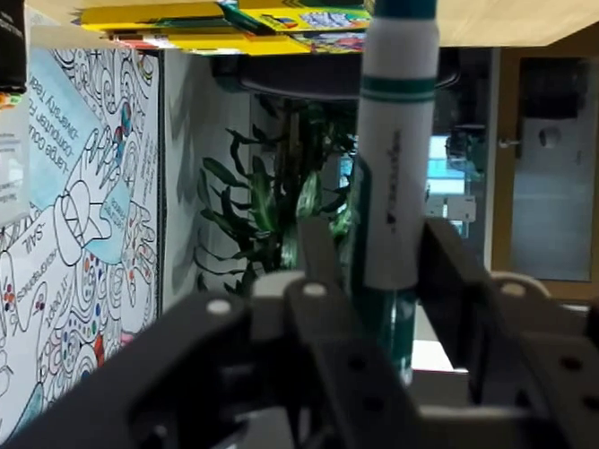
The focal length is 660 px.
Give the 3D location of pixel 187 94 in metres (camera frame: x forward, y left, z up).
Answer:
(2.422, 0.420, 0.488)

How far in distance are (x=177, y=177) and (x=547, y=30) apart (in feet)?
5.278

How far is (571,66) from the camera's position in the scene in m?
5.592

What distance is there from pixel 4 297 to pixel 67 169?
36.5 centimetres

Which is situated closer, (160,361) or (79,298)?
(160,361)

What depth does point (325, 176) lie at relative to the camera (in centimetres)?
261.8

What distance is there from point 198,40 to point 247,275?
1918 millimetres

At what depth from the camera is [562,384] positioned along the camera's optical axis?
99mm

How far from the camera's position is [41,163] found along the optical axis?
135.6 cm

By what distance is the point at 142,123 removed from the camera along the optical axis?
1963mm

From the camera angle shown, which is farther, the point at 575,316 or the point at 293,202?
the point at 293,202

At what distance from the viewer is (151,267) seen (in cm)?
210.0

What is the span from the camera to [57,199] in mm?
1441

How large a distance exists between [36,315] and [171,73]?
43.79 inches

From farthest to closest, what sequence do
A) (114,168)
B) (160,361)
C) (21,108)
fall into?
(114,168) > (21,108) > (160,361)

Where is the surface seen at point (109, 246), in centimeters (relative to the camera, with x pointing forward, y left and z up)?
(175.2, 51.3, -5.8)

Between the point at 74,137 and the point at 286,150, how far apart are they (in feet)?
3.883

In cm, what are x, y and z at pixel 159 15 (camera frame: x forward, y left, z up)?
(79.1, 17.4, 25.8)

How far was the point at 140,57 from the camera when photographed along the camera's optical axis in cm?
191.6

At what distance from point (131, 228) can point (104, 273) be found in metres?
0.219

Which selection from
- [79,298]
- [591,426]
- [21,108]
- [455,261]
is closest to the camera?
[591,426]

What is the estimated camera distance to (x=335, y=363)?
0.100m
